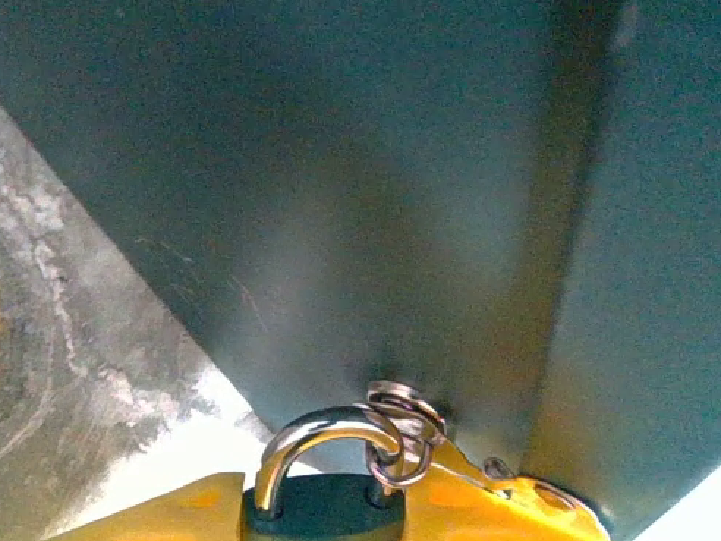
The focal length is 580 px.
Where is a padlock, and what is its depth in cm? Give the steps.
Location: (321, 535)
Edge pixels: (243, 519), (403, 519)
Span in the image = 403 - 243 = 160 px
True span: about 2.1 cm
Depth = focal length * true span / span in the image = 580 * 2.1 / 160 = 7.6 cm
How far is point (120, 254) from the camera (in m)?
0.084
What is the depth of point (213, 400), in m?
0.118
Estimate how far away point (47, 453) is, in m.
0.083
